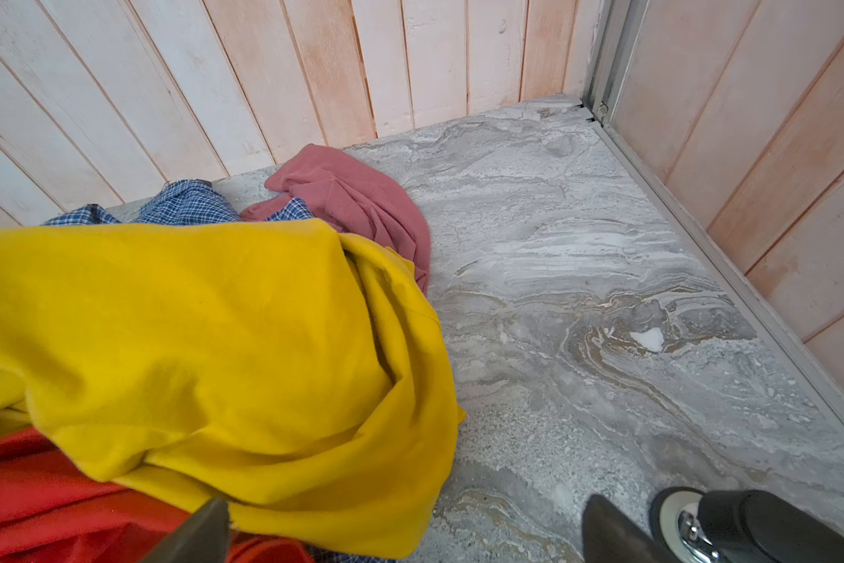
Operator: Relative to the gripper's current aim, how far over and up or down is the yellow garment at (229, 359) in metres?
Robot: Left 0.068 m and up 0.006 m
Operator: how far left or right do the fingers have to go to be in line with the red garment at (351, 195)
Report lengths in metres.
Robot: Left 0.045 m
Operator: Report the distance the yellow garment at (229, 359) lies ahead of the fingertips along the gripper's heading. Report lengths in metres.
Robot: 0.059 m
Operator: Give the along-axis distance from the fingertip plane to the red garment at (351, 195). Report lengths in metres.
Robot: 0.285 m
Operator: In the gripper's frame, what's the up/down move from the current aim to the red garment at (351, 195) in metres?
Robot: Up 0.024 m
